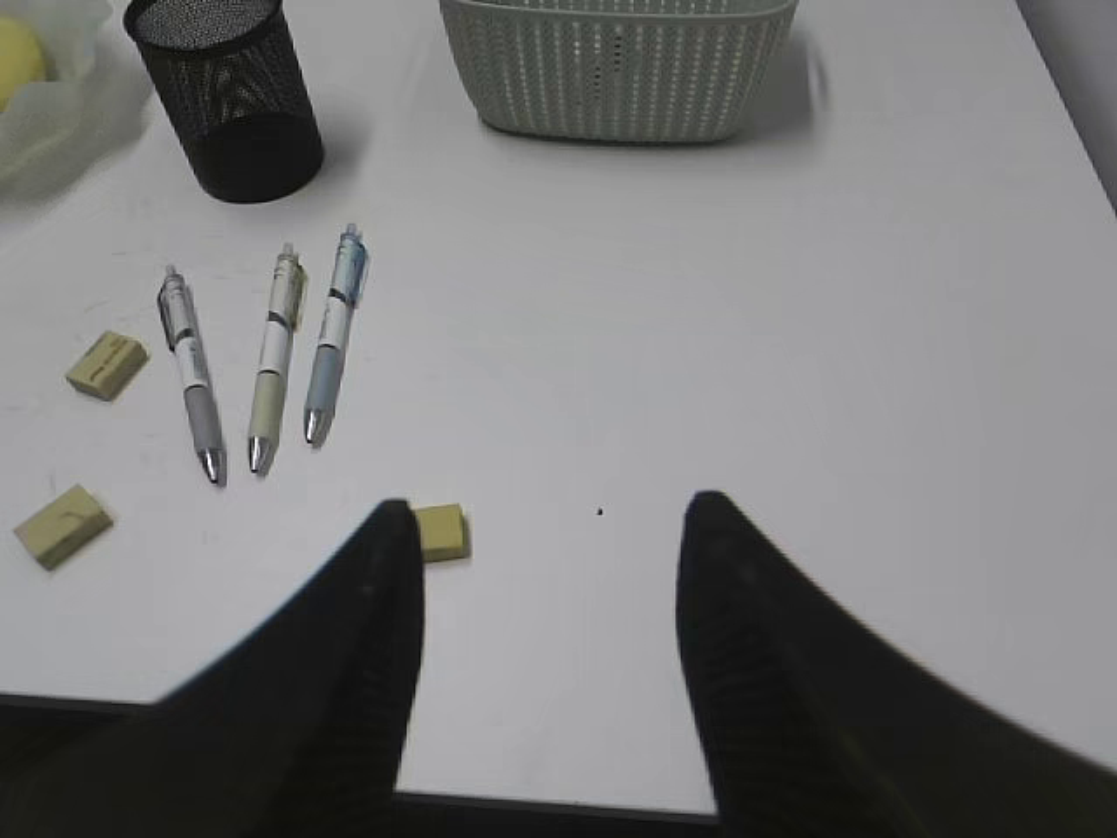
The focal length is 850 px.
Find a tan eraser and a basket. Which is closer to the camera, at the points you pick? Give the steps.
Tan eraser: at (444, 533), depth ≈ 36.0 cm
Basket: at (618, 70), depth ≈ 47.8 cm
Depths: 36.0 < 47.8
Closer to the camera: tan eraser
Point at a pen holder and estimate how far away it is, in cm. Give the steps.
Location: (219, 56)
Opposite edges: (166, 110), (299, 71)
Size in the image = √((299 − 166)² + (110 − 71)²) = 139 px
Real size ≈ 7.3 cm
Distance = focal length × real size ÷ size in the image = 850 × 7.3 ÷ 139 = 44.6 cm
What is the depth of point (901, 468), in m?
0.386
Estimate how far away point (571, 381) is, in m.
0.420
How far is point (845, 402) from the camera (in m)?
0.408
